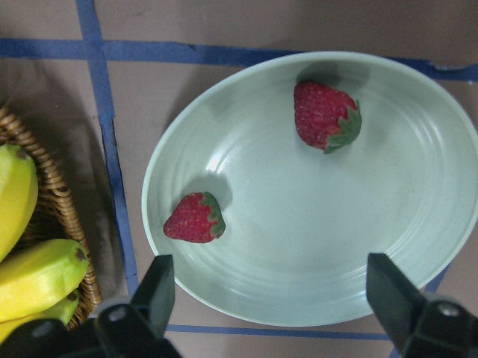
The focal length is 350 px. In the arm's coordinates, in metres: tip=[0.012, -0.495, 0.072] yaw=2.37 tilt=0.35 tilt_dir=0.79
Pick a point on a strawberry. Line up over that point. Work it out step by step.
Strawberry: pixel (327, 115)
Where the gripper would land: (265, 185)
Offset right in the picture ≈ 0.028 m
Offset up in the picture ≈ 0.054 m
Picture right, in the arm's axes = (cos(yaw), sin(yaw)) = (cos(2.37), sin(2.37)) = (-0.717, 0.697)
Picture up, in the arm's axes = (-sin(yaw), cos(yaw)) = (-0.697, -0.717)
Move = offset right * picture right + offset up * picture up = 0.028 * (-0.717, 0.697) + 0.054 * (-0.697, -0.717) = (-0.058, -0.019) m
New position = tip + move = (0.012, -0.495) + (-0.058, -0.019) = (-0.046, -0.514) m
Length of the move = sqrt((-0.058)^2 + (-0.019)^2) = 0.061 m
Lined up to begin with (within 0.02 m)? 0.061 >= 0.02, so no
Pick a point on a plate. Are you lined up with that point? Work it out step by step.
Plate: pixel (306, 212)
Where the gripper would land: (265, 185)
Offset right in the picture ≈ 0.027 m
Offset up in the picture ≈ -0.022 m
Picture right, in the arm's axes = (cos(yaw), sin(yaw)) = (cos(2.37), sin(2.37)) = (-0.717, 0.697)
Picture up, in the arm's axes = (-sin(yaw), cos(yaw)) = (-0.697, -0.717)
Move = offset right * picture right + offset up * picture up = 0.027 * (-0.717, 0.697) + (-0.022) * (-0.697, -0.717) = (-0.004, 0.035) m
New position = tip + move = (0.012, -0.495) + (-0.004, 0.035) = (0.008, -0.460) m
Length of the move = sqrt((-0.004)^2 + 0.035^2) = 0.035 m
Lined up (within 0.02 m)? 0.035 >= 0.02, so no
